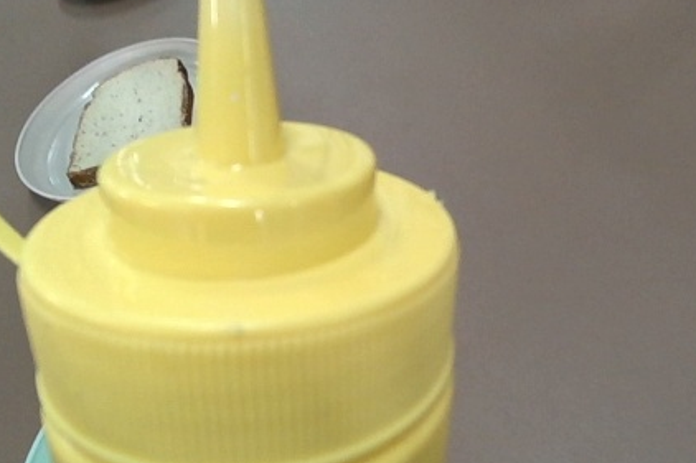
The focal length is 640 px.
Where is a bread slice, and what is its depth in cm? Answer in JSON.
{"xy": [145, 101], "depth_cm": 55.5}
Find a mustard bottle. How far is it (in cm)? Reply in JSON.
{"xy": [236, 307], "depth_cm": 6.8}
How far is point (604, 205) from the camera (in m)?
0.389
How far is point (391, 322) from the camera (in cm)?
7.3
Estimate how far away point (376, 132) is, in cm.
48.0
